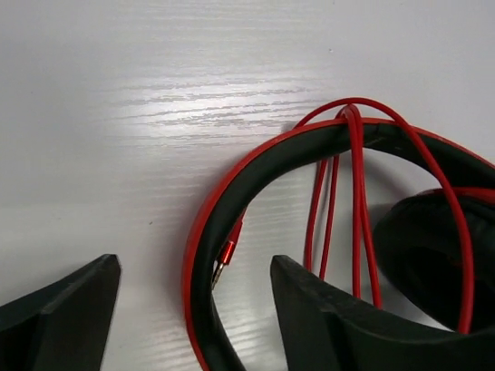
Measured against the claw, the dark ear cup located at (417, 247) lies right.
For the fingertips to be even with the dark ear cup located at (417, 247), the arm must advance 0.8 inches.
